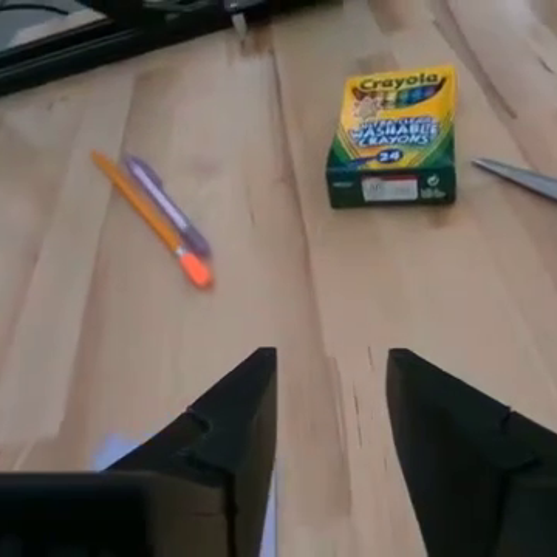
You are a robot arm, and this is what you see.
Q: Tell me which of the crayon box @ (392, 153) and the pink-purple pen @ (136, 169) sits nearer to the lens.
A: The crayon box.
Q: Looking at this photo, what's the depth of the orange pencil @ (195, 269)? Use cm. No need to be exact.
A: Approx. 29 centimetres.
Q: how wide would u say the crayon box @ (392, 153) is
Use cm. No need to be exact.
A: Approx. 7 centimetres.
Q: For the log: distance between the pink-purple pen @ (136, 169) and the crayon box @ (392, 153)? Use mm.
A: Approx. 193 millimetres.
